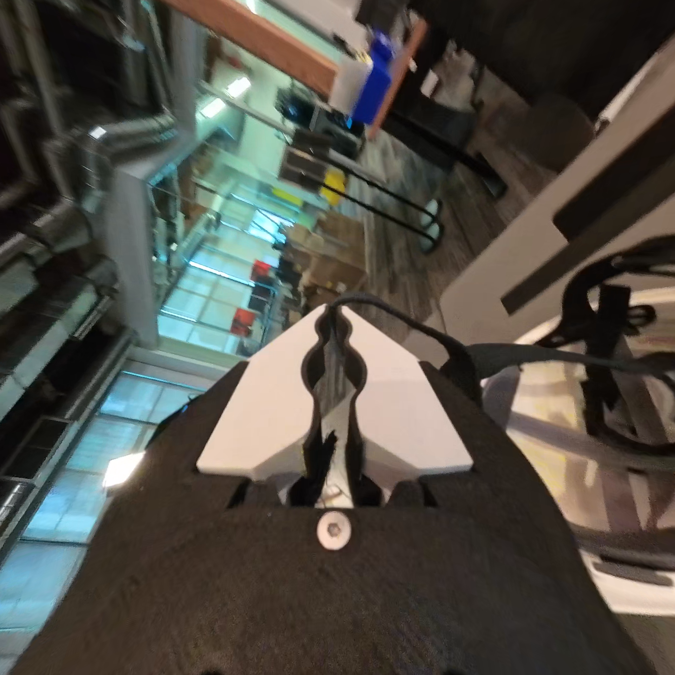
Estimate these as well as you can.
So is pixel x=579, y=411 further from the camera than 0.2 m, would you say?
a. No b. Yes
b. Yes
please estimate depth for pixel x=169, y=371
a. 4.92 m b. 8.35 m
a. 4.92 m
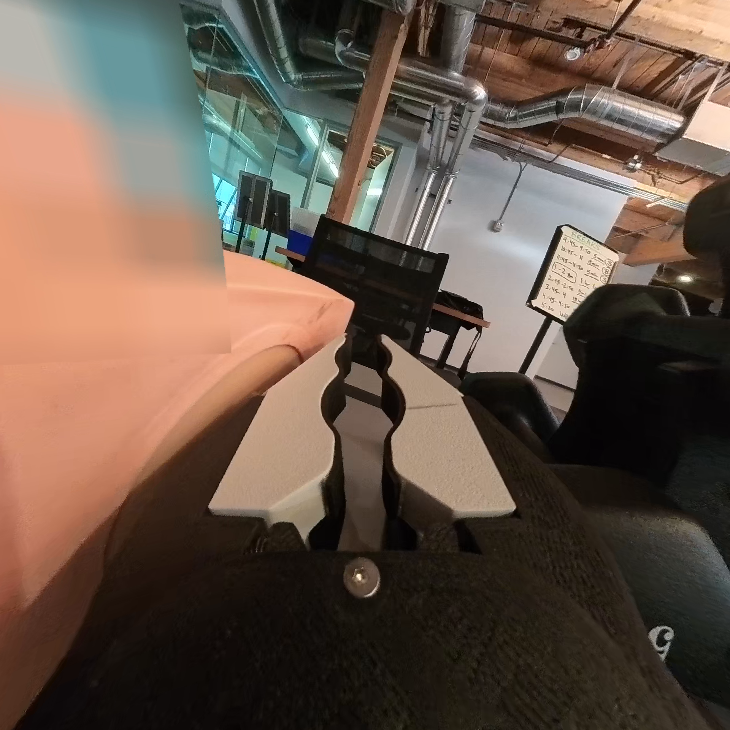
So is pixel x=11, y=613 further from the camera than 0.035 m, would you say?
a. No b. Yes
b. Yes
please estimate depth for pixel x=583, y=274
a. 2.20 m b. 1.02 m
b. 1.02 m
